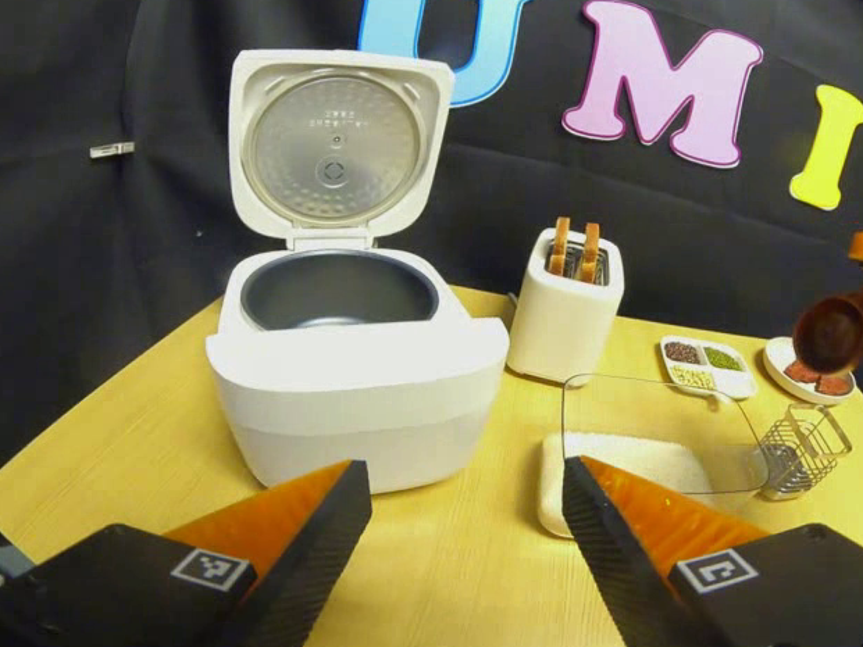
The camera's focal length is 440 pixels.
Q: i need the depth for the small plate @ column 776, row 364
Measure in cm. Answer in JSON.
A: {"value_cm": 61.4}
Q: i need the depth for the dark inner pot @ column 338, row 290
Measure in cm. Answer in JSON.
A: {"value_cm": 53.2}
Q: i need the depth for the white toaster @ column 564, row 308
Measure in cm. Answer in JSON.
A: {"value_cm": 51.6}
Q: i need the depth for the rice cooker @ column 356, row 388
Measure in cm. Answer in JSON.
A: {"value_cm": 26.7}
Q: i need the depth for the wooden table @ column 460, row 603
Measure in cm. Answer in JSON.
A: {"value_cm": 26.3}
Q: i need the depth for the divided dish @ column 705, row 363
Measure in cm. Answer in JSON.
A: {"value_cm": 62.3}
